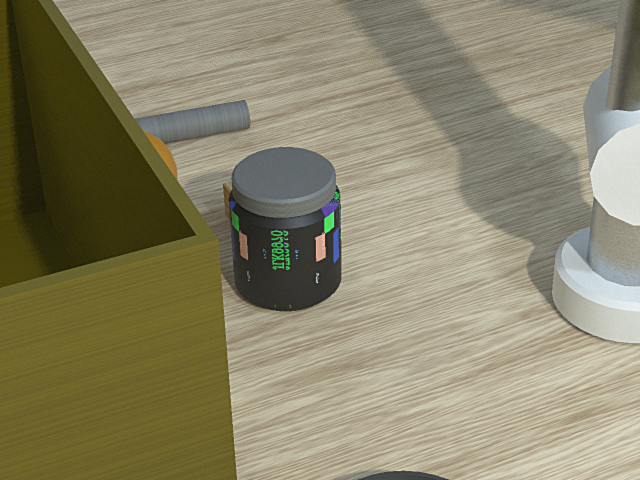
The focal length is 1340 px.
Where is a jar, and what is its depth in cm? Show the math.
Position in the image: (285, 228)
Edge pixels: (284, 147), (286, 310)
Size in pixels = √((286 − 284)² + (310 − 147)²) = 163 px
Physical size ≈ 11.3 cm
Distance from the camera = focal length × physical size ÷ size in pixels = 1340 × 11.3 ÷ 163 = 92.9 cm
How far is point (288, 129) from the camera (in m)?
1.15
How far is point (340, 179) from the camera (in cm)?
107.9
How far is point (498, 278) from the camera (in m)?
0.97
